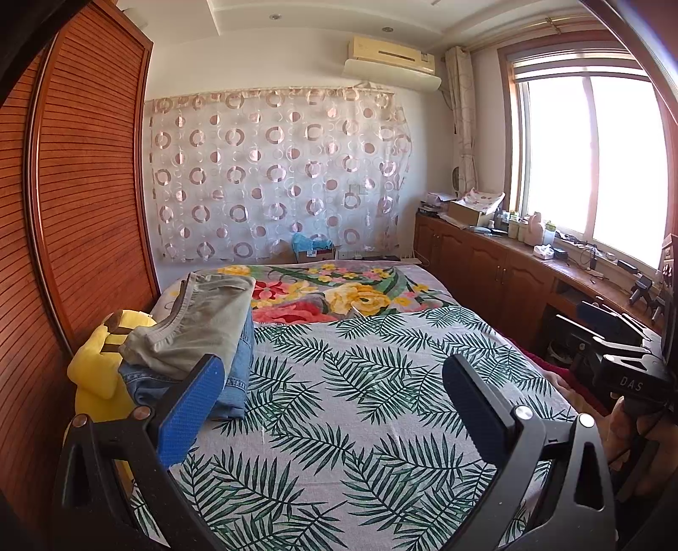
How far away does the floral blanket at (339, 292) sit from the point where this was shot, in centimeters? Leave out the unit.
123.5

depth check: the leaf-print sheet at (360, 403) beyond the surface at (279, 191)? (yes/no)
No.

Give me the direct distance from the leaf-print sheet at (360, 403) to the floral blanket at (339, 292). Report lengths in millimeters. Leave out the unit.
902

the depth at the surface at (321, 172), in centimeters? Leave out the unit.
196.7

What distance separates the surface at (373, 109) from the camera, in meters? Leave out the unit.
1.824

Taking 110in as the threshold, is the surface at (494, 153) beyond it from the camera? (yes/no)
No.

